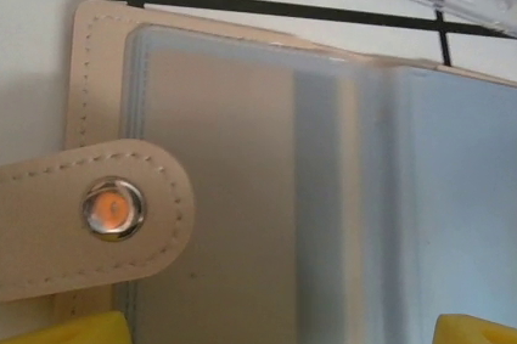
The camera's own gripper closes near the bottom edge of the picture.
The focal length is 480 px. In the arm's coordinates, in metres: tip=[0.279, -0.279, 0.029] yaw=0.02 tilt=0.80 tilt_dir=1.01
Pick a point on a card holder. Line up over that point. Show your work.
Card holder: at (251, 266)
Where the gripper would land: (246, 325)
Gap right in the picture ≈ 0.002 m
Gap up in the picture ≈ 0.013 m
Picture right, in the arm's axes = (cos(yaw), sin(yaw)) = (cos(0.02), sin(0.02)) = (1.000, 0.020)
Picture up, in the arm's axes = (-sin(yaw), cos(yaw)) = (-0.020, 1.000)
Move = gap right × picture right + gap up × picture up = 0.002 × (1.000, 0.020) + 0.013 × (-0.020, 1.000) = (0.002, 0.013) m
Goal = tip + move = (0.279, -0.279) + (0.002, 0.013) = (0.281, -0.266) m
Length of the move = √(0.002² + 0.013²) = 0.013 m
Lined up before moving (within 0.02 m)? 0.013 < 0.02, so yes
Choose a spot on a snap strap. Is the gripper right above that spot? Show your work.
Snap strap: at (82, 219)
Where the gripper would land: (246, 325)
Gap right in the picture ≈ -0.038 m
Gap up in the picture ≈ 0.021 m
Picture right, in the arm's axes = (cos(yaw), sin(yaw)) = (cos(0.02), sin(0.02)) = (1.000, 0.020)
Picture up, in the arm's axes = (-sin(yaw), cos(yaw)) = (-0.020, 1.000)
Move = gap right × picture right + gap up × picture up = -0.038 × (1.000, 0.020) + 0.021 × (-0.020, 1.000) = (-0.038, 0.020) m
Goal = tip + move = (0.279, -0.279) + (-0.038, 0.020) = (0.241, -0.259) m
Length of the move = √((-0.038)² + 0.020²) = 0.043 m
Lined up (within 0.02 m)? 0.043 ≥ 0.02, so no
